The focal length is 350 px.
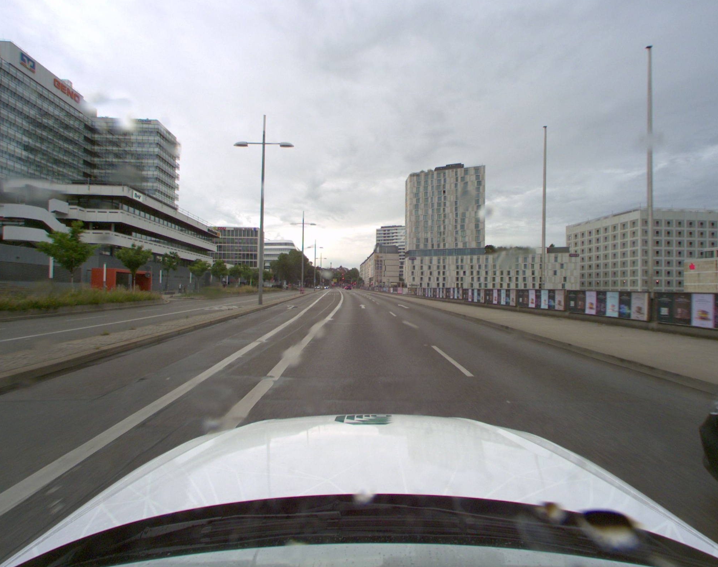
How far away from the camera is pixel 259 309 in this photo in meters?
22.5

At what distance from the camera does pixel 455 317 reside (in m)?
18.0

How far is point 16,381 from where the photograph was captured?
5.74 meters

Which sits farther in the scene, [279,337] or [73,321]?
[73,321]

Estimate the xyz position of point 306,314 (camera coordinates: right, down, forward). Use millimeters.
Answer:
(-3031, 1804, 20100)

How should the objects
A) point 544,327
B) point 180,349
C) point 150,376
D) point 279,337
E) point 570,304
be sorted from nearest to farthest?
point 150,376
point 180,349
point 279,337
point 544,327
point 570,304

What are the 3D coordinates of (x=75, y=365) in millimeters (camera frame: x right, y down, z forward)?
(-5659, 1625, 6984)

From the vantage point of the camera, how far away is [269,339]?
10.4 meters

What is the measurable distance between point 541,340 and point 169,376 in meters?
9.18

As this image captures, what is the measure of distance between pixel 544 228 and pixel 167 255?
77.9m

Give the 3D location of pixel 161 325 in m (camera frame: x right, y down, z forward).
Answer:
(-7.42, 1.56, 13.12)

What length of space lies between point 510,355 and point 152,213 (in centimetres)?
7705

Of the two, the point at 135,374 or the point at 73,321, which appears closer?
the point at 135,374

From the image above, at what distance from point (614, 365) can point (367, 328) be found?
7.73m

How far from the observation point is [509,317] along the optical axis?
1559 centimetres

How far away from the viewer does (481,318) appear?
15216 millimetres

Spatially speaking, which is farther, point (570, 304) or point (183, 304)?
point (183, 304)

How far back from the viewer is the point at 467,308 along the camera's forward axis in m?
22.7

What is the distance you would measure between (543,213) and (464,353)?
11815 mm

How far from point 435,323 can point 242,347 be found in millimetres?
8565

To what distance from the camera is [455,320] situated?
16026mm

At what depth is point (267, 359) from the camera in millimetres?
7449

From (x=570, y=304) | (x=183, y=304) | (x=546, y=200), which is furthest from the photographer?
(x=183, y=304)
